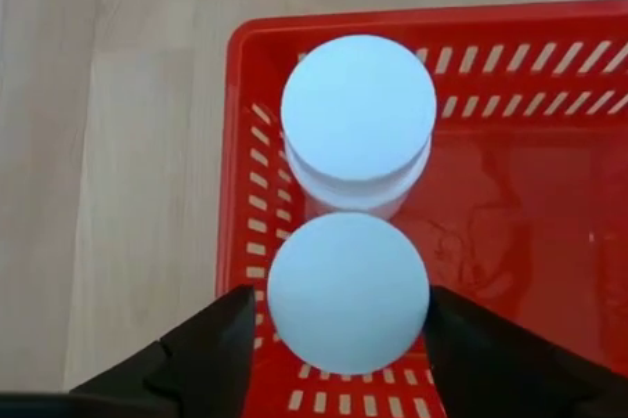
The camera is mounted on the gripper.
Would you mind estimating how wide the pill bottle is? -> 0.033 metres
Quick one: depth of the pill bottle? -> 0.091 metres
